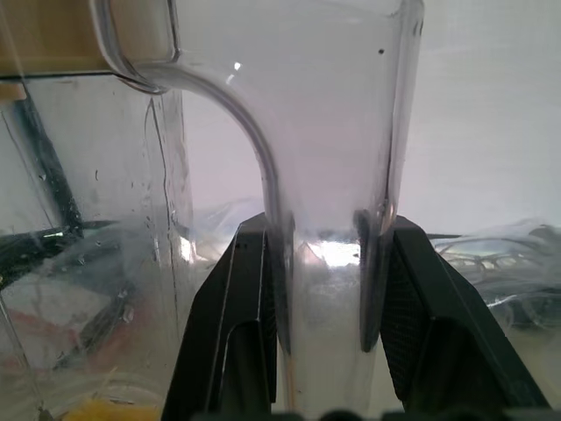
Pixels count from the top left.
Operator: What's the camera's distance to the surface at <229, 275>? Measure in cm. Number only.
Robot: 6.7
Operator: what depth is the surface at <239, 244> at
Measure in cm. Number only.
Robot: 7.4
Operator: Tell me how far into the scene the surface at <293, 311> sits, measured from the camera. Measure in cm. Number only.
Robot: 7.8
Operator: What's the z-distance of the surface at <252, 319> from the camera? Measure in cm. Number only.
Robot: 6.1
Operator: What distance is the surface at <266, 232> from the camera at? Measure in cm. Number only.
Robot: 7.5
